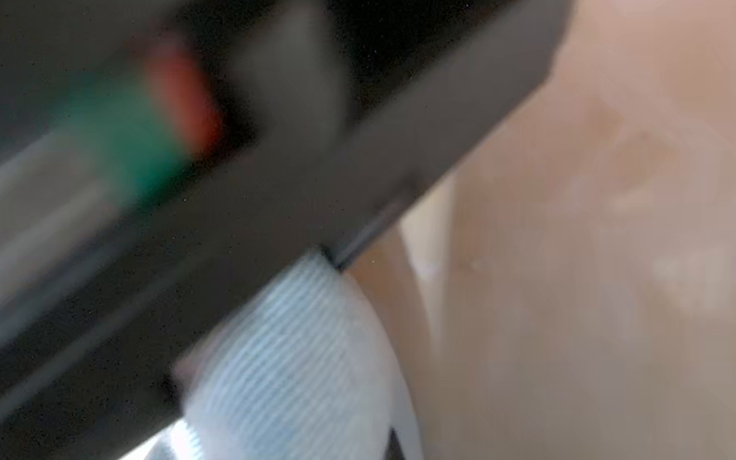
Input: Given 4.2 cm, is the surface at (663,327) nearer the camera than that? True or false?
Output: False.
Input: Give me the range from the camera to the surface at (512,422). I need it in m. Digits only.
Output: 0.106
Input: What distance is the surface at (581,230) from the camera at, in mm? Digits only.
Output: 90
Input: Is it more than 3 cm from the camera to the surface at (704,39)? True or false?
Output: True.
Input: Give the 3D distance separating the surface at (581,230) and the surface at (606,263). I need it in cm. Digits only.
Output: 0.5
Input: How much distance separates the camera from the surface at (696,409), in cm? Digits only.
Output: 8.3
